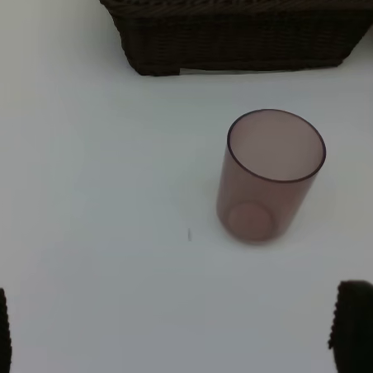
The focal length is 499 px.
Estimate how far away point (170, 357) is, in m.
0.352
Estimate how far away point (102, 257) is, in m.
0.398
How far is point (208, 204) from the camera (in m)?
0.433
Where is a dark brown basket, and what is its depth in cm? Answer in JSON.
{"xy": [235, 35], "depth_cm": 48.8}
